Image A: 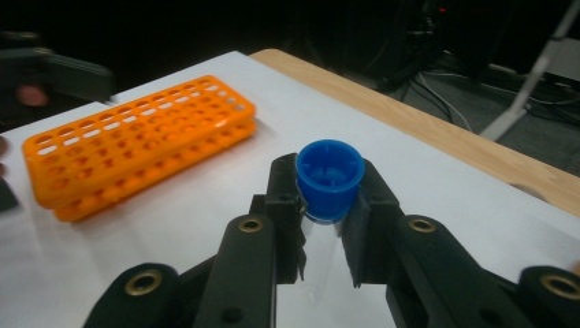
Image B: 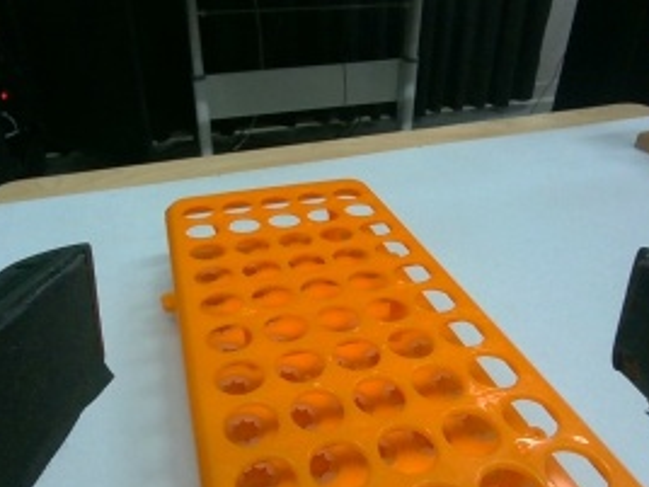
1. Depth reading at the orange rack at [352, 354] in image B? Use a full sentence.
The range from the camera to the orange rack at [352, 354] in image B is 207 millimeters.
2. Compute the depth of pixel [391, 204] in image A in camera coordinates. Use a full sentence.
The camera depth at pixel [391, 204] in image A is 74 millimeters.
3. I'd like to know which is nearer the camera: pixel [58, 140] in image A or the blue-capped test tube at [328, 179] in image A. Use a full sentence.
Of pixel [58, 140] in image A and the blue-capped test tube at [328, 179] in image A, the one in front from the camera's view is the blue-capped test tube at [328, 179] in image A.
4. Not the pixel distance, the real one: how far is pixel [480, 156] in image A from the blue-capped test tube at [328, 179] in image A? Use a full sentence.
Pixel [480, 156] in image A and the blue-capped test tube at [328, 179] in image A are 393 millimeters apart.
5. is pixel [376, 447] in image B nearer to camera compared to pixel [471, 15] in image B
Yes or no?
yes
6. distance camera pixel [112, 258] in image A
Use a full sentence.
Relative to the camera, pixel [112, 258] in image A sits at a depth of 277 millimeters.
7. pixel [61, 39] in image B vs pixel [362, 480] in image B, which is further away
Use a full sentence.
Of pixel [61, 39] in image B and pixel [362, 480] in image B, the camera is farther from pixel [61, 39] in image B.
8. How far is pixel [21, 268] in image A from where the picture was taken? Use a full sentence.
Relative to the camera, pixel [21, 268] in image A sits at a depth of 272 millimeters.
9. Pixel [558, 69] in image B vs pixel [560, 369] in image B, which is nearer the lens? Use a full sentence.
The nearer to the camera, of pixel [558, 69] in image B and pixel [560, 369] in image B, is pixel [560, 369] in image B.
